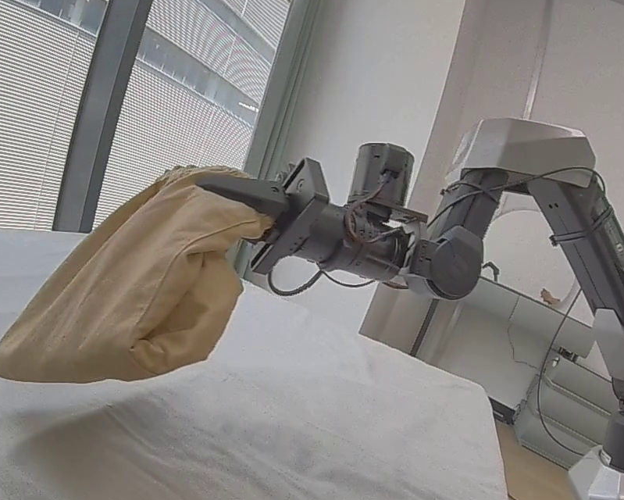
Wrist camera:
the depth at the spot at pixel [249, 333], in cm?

Around 84.2 cm.

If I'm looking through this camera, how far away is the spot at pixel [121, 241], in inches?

The spot at pixel [121, 241] sits about 11.4 in away.

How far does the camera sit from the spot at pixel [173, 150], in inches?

Around 70.8 in.

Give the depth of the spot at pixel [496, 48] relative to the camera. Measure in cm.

Approximately 273.6 cm.

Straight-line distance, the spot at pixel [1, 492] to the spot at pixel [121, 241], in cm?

Looks like 21.9 cm.

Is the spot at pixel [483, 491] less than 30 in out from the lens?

Yes

